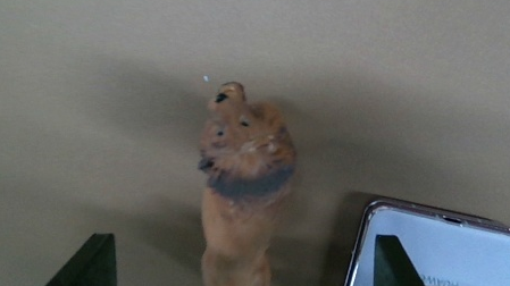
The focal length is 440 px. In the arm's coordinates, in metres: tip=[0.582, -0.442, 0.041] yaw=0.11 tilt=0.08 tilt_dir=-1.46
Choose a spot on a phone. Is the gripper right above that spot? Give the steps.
Phone: pixel (468, 258)
Where the gripper would land: (246, 245)
Error right in the picture ~ 0.098 m
Error up in the picture ~ -0.029 m
Picture right, in the arm's axes = (cos(yaw), sin(yaw)) = (cos(0.11), sin(0.11)) = (0.994, 0.110)
Picture up, in the arm's axes = (-sin(yaw), cos(yaw)) = (-0.110, 0.994)
Move = error right * picture right + error up * picture up = 0.098 * (0.994, 0.110) + (-0.029) * (-0.110, 0.994) = (0.101, -0.018) m
Goal = tip + move = (0.582, -0.442) + (0.101, -0.018) = (0.683, -0.460) m
Length of the move = sqrt(0.101**2 + (-0.018)**2) = 0.103 m
Lined up (within 0.02 m)? 0.103 >= 0.02, so no
